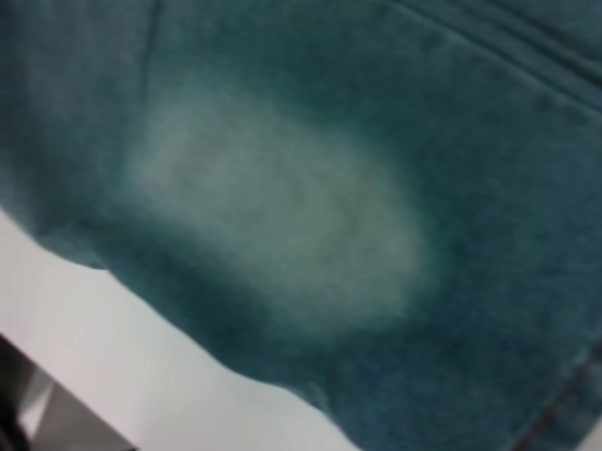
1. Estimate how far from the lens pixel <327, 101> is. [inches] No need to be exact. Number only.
11
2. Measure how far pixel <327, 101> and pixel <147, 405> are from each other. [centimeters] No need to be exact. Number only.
20
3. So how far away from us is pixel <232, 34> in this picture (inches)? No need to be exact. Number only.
11
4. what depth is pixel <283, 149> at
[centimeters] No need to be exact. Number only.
28
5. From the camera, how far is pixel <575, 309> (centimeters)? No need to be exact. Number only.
22
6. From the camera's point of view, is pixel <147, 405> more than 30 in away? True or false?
false
